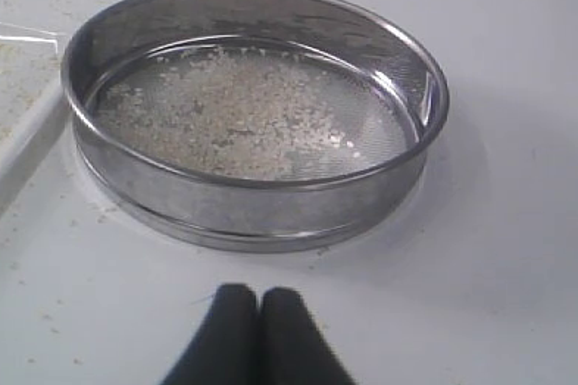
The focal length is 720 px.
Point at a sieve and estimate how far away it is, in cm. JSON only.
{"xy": [255, 118], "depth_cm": 43.0}
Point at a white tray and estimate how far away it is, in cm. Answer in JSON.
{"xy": [30, 115], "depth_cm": 41.5}
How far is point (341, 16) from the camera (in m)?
0.464
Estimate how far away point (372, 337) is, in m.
0.306
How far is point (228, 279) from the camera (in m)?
0.326
